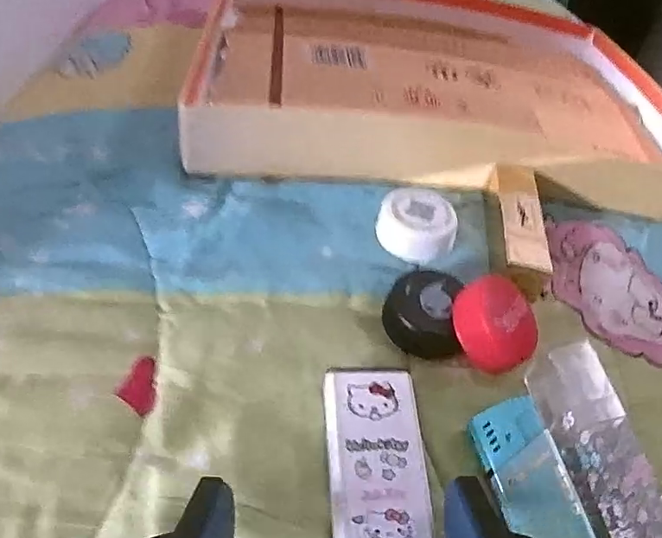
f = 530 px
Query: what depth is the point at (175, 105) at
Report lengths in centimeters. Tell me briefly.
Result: Measured from the camera, the point at (175, 105) is 25.2 cm away.
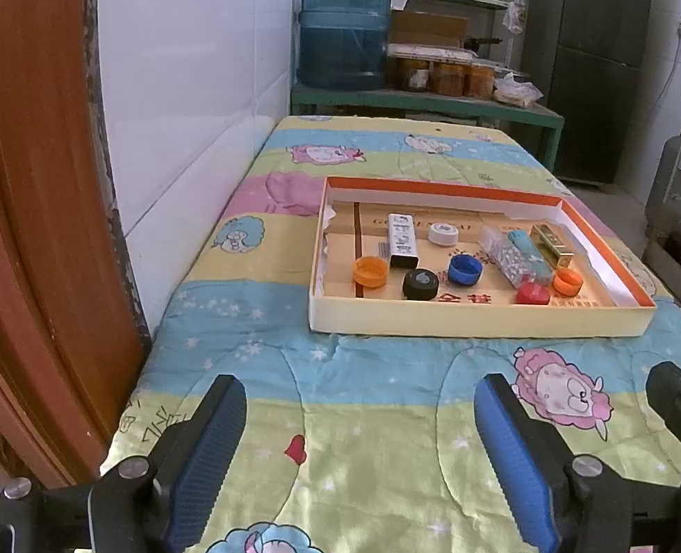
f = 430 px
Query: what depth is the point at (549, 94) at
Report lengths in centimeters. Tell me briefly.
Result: Measured from the camera, the point at (549, 94) is 183.9 cm away.
